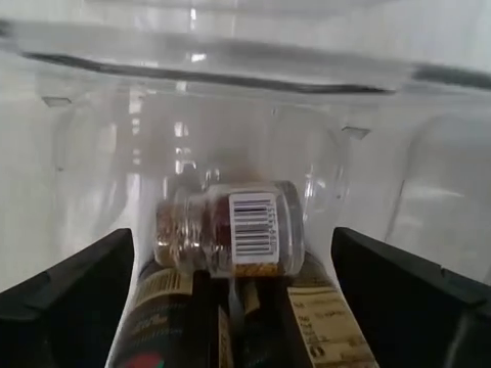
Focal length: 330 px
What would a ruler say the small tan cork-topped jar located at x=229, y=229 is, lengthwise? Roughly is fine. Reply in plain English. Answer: Probably 63mm.
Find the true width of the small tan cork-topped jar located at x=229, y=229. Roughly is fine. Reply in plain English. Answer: Somewhere near 40mm.
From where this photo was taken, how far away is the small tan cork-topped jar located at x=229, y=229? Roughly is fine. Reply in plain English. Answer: 136mm.
